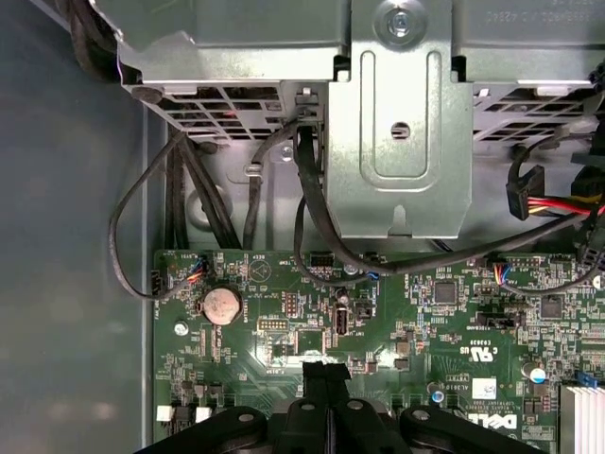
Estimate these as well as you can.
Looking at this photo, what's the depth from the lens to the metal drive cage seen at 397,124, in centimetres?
Around 12.5cm.
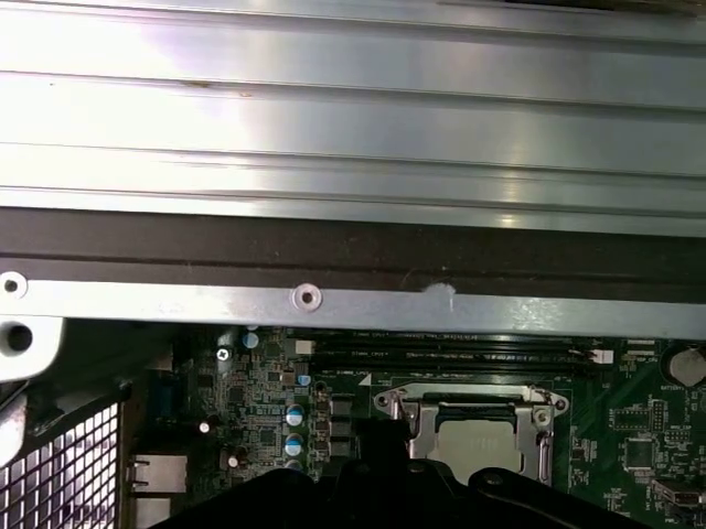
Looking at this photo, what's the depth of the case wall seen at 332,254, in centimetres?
Around 7.5cm.
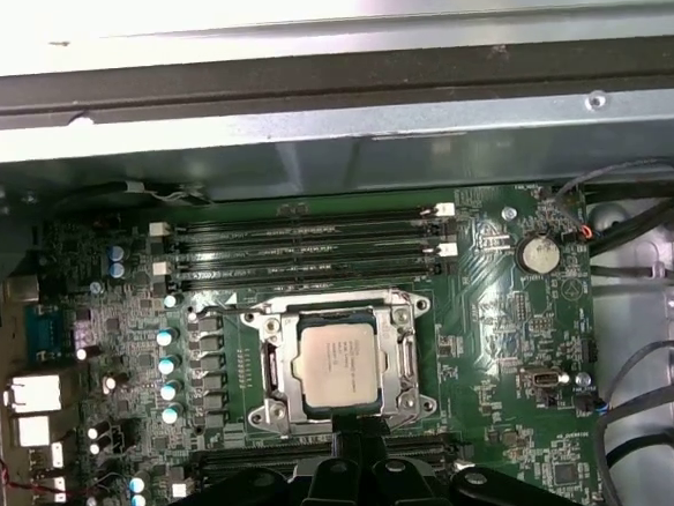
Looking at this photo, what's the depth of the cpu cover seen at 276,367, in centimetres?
Around 24.2cm.
